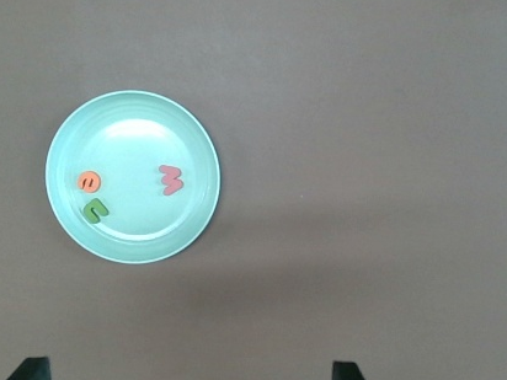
[request] For a two-finger grasp, how wide is the blue plate, in cm? Format: JSON
[reply] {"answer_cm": 19.7}
